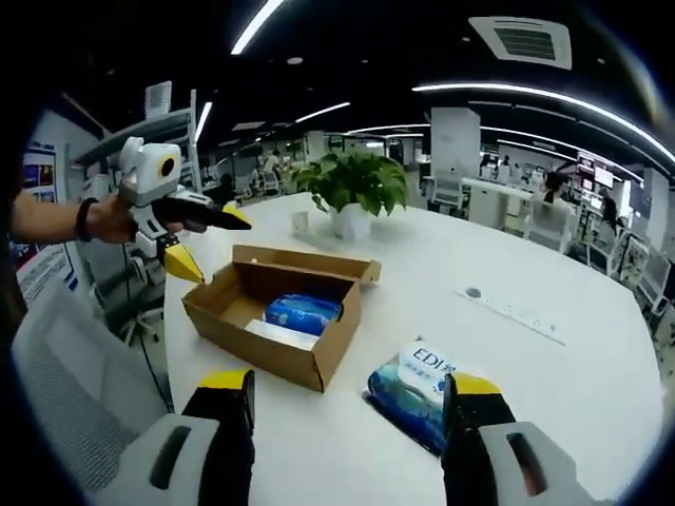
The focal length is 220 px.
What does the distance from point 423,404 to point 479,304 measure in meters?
0.304

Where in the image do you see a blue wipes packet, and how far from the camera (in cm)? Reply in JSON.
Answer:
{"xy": [423, 388], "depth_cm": 19.8}

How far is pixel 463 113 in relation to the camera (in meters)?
3.961

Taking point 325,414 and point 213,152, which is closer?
point 325,414

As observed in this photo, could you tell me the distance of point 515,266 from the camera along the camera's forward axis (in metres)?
0.544

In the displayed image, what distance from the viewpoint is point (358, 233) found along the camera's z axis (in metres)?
0.752

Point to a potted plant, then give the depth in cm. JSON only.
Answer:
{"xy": [353, 191], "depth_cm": 64.1}

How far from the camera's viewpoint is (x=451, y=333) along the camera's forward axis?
1.147 feet

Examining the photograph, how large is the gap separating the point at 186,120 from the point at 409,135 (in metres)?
5.372

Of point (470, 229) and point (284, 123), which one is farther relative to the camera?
point (284, 123)

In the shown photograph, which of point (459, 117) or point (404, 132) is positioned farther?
point (404, 132)

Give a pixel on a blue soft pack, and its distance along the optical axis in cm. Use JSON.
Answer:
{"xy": [303, 312], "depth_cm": 32.7}

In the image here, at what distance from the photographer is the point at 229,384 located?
3.09 inches

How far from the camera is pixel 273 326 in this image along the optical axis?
11.83 inches

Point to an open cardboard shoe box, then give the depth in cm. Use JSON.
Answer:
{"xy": [276, 322], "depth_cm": 32.7}

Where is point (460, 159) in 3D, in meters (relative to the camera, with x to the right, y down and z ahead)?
(2.743, -2.758, 4.500)

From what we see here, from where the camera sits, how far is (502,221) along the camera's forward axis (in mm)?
2927

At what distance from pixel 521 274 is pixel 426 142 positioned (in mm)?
5829

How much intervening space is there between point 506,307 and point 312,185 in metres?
0.636

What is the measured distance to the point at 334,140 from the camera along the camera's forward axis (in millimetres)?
5364

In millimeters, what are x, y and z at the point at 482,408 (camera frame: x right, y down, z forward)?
(50, 51, 61)

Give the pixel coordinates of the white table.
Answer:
(548,369)
